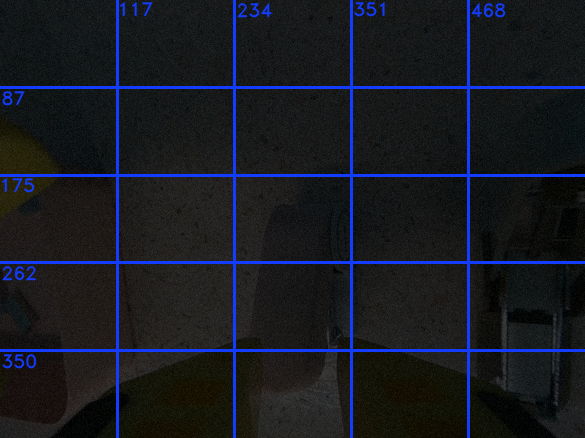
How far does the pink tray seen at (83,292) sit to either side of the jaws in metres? 0.10 left
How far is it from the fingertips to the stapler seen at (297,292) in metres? 0.03
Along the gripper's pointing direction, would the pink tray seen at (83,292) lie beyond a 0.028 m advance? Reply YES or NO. YES.
